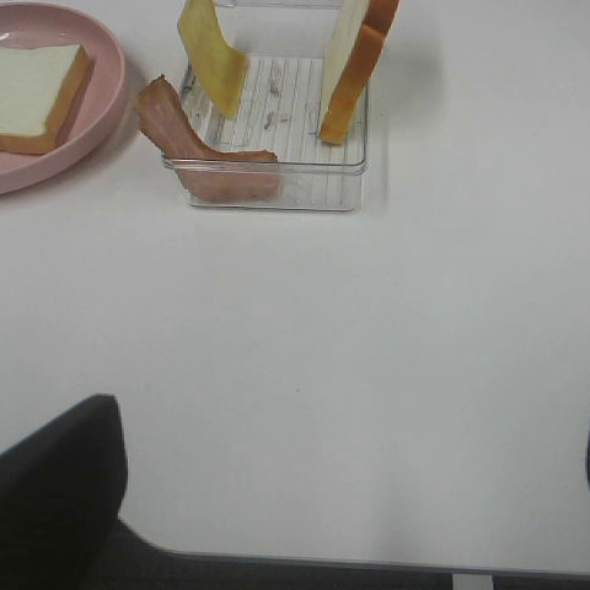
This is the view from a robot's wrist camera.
**Do you know how far the fingertips are from the thin yellow cheese slice located at (219, 64) in cm? Roughly is fine. Say it as you would aloud.**
Forty-two centimetres

